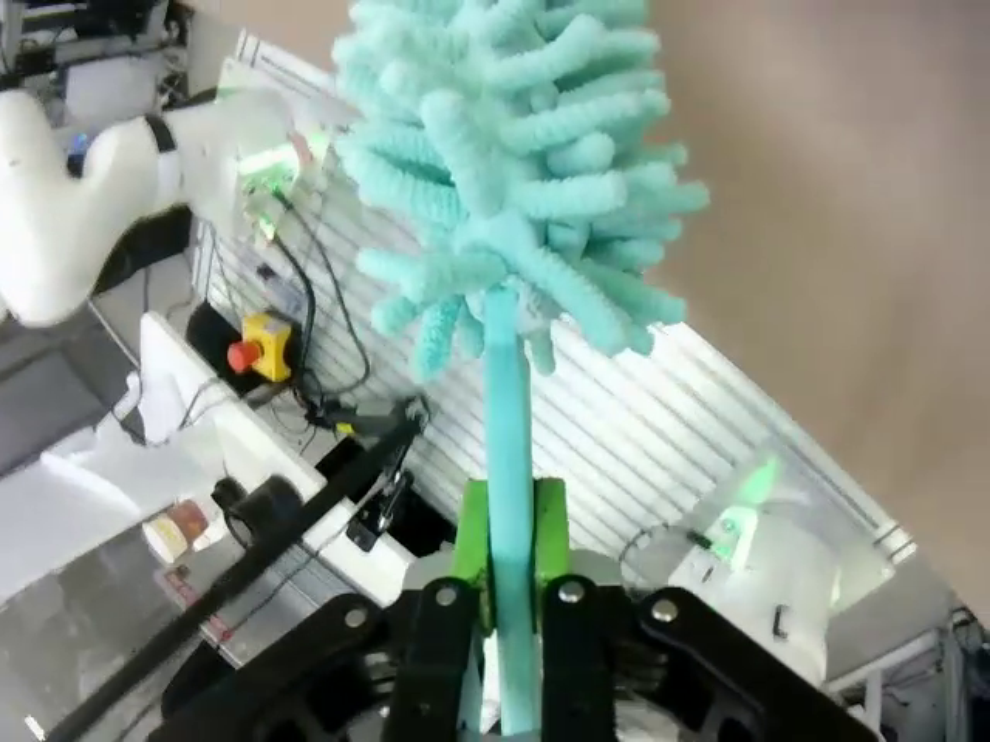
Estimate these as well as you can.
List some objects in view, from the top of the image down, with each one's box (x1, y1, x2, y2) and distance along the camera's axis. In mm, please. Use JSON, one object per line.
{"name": "black metal pole", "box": [46, 419, 422, 742], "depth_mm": 502}
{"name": "black cylindrical object", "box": [226, 476, 302, 549], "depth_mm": 767}

